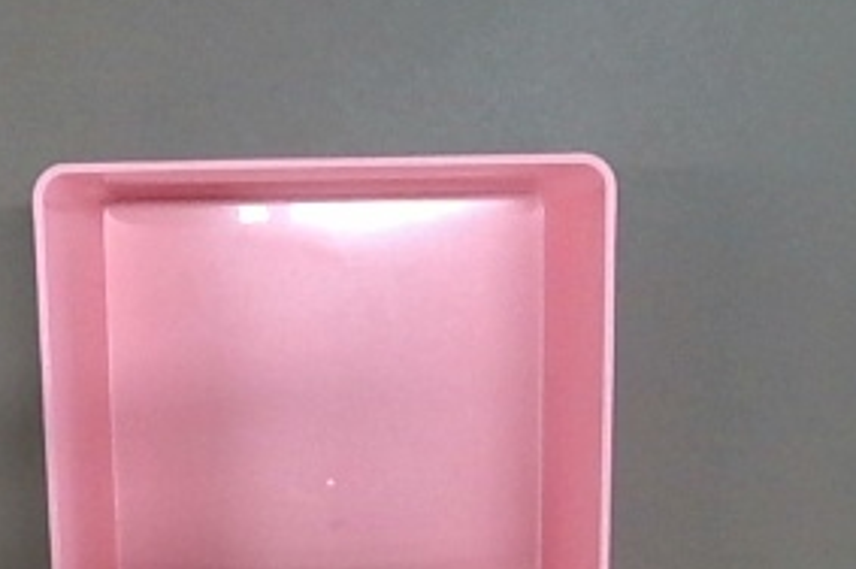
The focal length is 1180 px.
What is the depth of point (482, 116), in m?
0.574
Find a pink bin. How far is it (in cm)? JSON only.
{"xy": [325, 376], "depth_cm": 59.3}
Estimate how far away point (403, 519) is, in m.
0.603
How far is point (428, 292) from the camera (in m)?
0.586
